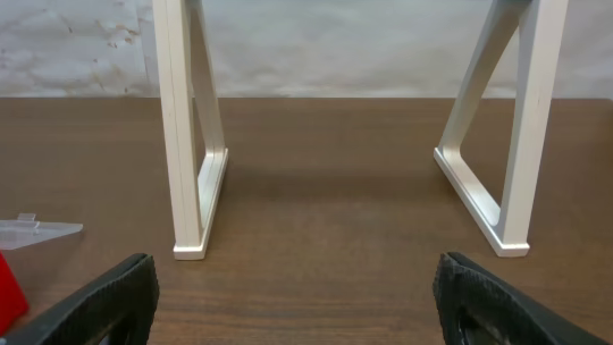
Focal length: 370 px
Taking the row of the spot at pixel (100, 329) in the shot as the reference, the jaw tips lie above it.
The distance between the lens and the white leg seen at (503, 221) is 32 centimeters.
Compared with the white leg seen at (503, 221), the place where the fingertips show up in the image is lower.
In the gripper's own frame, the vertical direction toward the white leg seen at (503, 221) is down.
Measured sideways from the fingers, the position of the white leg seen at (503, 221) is 18 centimeters to the right.
